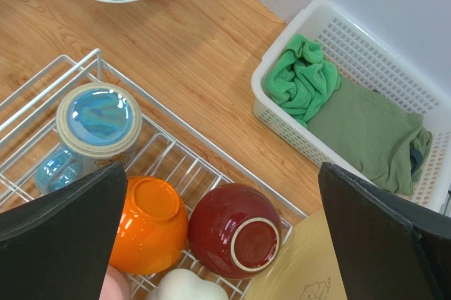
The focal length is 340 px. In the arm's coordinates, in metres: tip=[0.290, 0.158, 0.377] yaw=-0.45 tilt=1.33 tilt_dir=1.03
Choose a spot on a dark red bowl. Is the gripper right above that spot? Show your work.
Dark red bowl: pixel (233, 231)
Where the gripper would land: (152, 236)
Error right in the picture ≈ 0.085 m
Error up in the picture ≈ 0.008 m
Picture right, in the arm's axes = (cos(yaw), sin(yaw)) = (cos(-0.45), sin(-0.45)) = (0.900, -0.435)
Picture up, in the arm's axes = (-sin(yaw), cos(yaw)) = (0.435, 0.900)
Move = error right · picture right + error up · picture up = 0.085 · (0.900, -0.435) + 0.008 · (0.435, 0.900) = (0.080, -0.030) m
New position = tip + move = (0.290, 0.158) + (0.080, -0.030) = (0.370, 0.128) m
Length of the move = √(0.080² + (-0.030)²) = 0.085 m
Lined up (within 0.02 m)? 0.085 ≥ 0.02, so no
